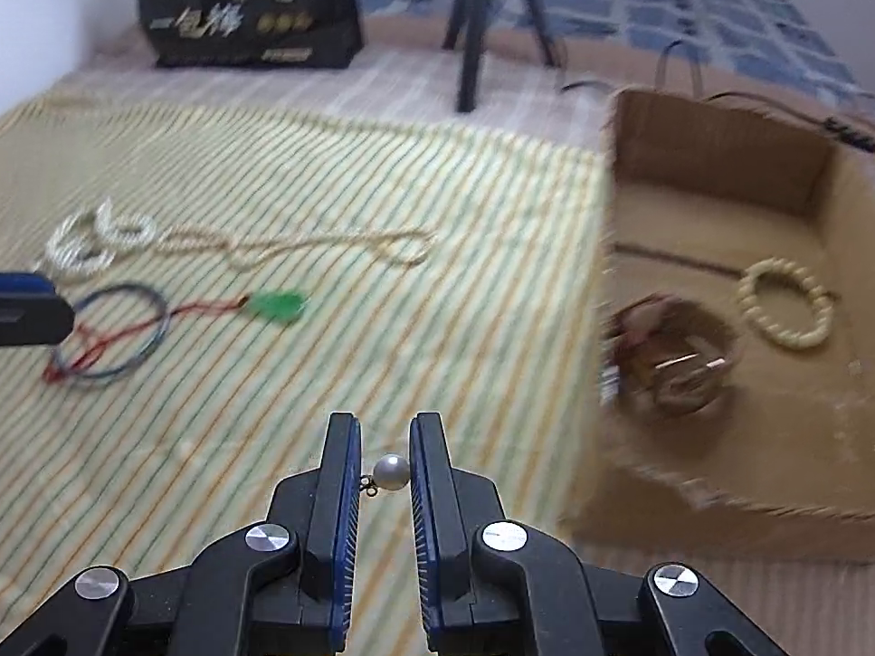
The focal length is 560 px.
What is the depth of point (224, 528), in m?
0.194
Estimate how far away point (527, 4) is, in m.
0.441
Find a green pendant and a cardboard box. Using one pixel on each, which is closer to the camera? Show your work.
Green pendant: at (277, 307), depth ≈ 27.4 cm
Cardboard box: at (835, 450), depth ≈ 18.1 cm
Compare the depths: 18.1 < 27.4
Closer: cardboard box
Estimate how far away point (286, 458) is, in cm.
21.7
